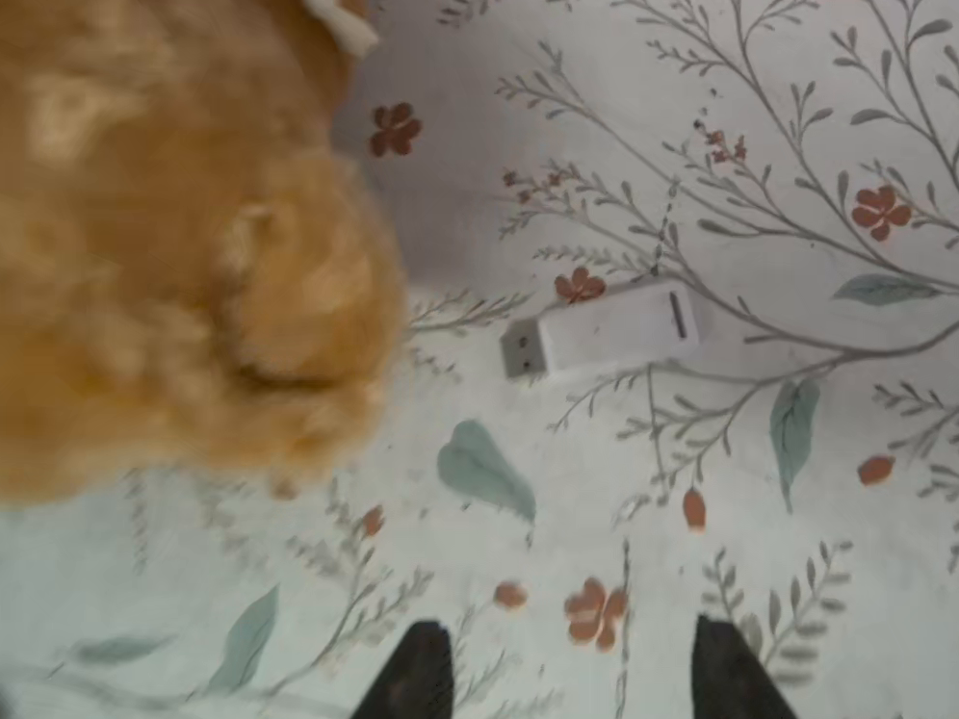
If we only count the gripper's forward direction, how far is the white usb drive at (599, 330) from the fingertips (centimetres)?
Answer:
9.4 cm.
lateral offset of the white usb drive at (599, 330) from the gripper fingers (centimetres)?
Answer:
0.6 cm to the right.
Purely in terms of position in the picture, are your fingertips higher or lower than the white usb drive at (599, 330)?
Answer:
Lower.
